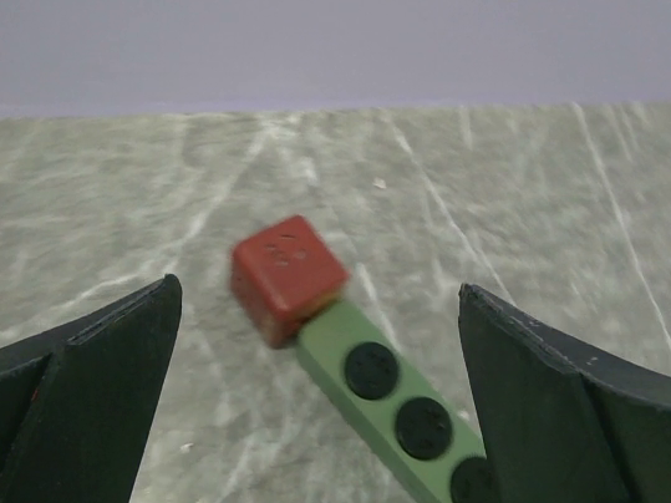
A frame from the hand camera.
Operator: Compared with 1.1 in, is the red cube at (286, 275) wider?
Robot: yes
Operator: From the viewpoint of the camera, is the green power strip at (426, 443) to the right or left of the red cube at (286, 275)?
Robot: right
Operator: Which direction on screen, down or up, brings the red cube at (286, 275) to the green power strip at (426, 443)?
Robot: down
